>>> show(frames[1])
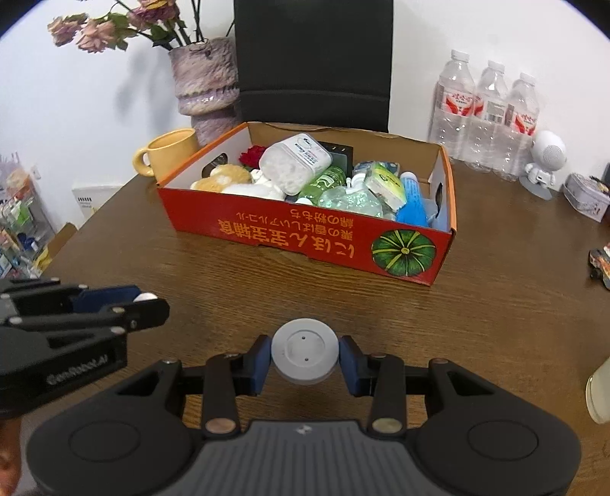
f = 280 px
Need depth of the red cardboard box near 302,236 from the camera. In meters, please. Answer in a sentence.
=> The distance from the camera to the red cardboard box near 302,236 is 0.276 m.
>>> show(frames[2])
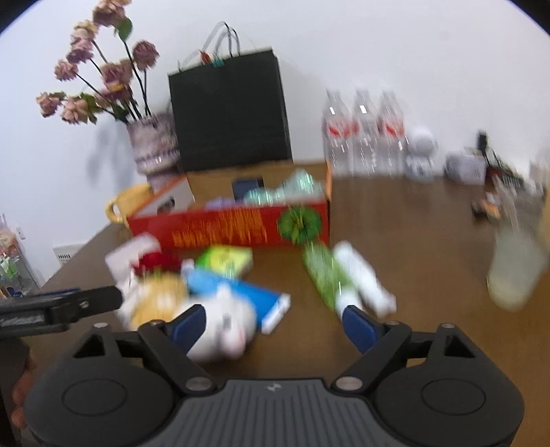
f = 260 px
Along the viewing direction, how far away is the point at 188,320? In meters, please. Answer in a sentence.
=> Measured from the camera, the point at 188,320 is 0.113 m away.
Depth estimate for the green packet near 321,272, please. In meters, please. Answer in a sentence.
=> The camera's distance to the green packet near 321,272 comes out to 0.261 m.
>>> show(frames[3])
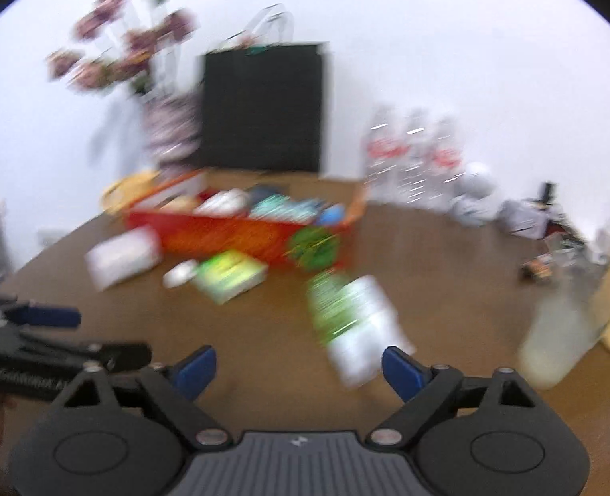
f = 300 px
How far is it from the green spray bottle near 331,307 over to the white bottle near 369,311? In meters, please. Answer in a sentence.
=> The green spray bottle near 331,307 and the white bottle near 369,311 sit about 0.034 m from each other.
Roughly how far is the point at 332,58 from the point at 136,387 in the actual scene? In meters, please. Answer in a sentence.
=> From the point at 332,58 to the point at 136,387 it is 0.658 m.
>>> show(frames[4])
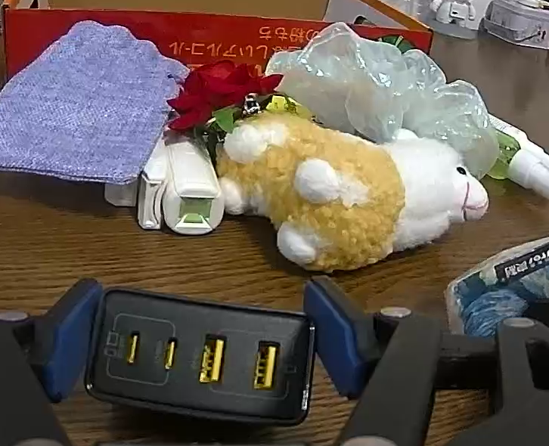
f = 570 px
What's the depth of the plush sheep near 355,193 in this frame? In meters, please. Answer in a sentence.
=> The plush sheep near 355,193 sits 0.233 m from the camera.
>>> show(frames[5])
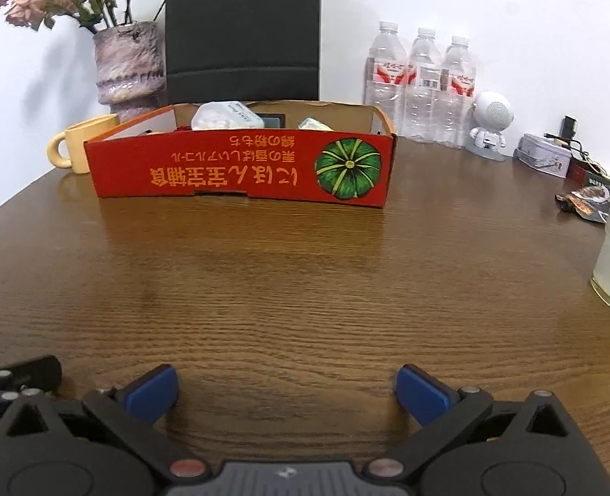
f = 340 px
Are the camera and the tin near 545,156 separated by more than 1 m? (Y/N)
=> N.
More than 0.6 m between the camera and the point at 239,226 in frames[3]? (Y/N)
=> N.
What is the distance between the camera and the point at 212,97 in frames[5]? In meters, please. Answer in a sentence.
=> The range from the camera to the point at 212,97 in frames[5] is 0.500 m.
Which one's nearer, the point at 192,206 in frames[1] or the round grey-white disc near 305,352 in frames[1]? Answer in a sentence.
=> The nearer to the camera, of the point at 192,206 in frames[1] and the round grey-white disc near 305,352 in frames[1], is the round grey-white disc near 305,352 in frames[1].
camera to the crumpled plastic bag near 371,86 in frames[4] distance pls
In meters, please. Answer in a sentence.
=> The z-distance from the camera to the crumpled plastic bag near 371,86 in frames[4] is 0.282 m.
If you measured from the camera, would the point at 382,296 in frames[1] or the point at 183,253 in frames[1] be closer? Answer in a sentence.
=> Between the point at 183,253 in frames[1] and the point at 382,296 in frames[1], the nearer to the camera turns out to be the point at 382,296 in frames[1].
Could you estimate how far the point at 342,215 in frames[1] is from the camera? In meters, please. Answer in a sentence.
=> The point at 342,215 in frames[1] has a depth from the camera of 0.238 m.
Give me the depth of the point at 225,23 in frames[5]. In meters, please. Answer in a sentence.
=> Relative to the camera, the point at 225,23 in frames[5] sits at a depth of 0.432 m.
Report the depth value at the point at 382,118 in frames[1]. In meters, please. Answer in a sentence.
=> The point at 382,118 in frames[1] lies at roughly 0.378 m from the camera.
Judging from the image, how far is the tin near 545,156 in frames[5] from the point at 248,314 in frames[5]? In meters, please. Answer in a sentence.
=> As the crow flies, the tin near 545,156 in frames[5] to the point at 248,314 in frames[5] is 0.672 m.
